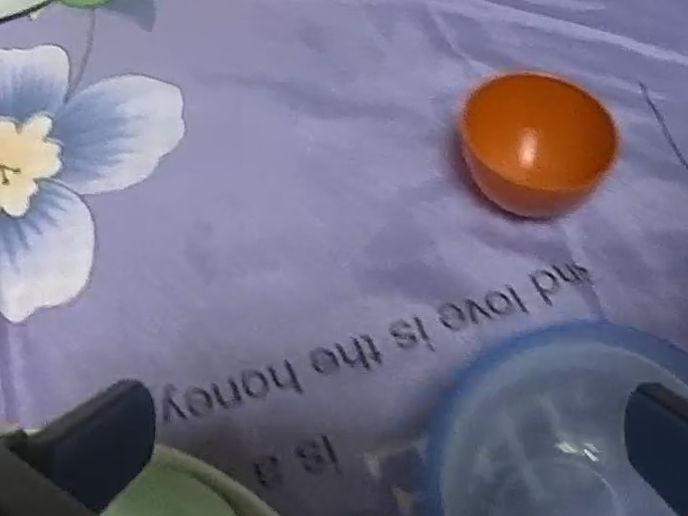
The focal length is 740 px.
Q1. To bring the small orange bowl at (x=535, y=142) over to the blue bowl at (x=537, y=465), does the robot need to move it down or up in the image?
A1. Down.

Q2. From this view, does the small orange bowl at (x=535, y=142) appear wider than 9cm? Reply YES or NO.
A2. NO.

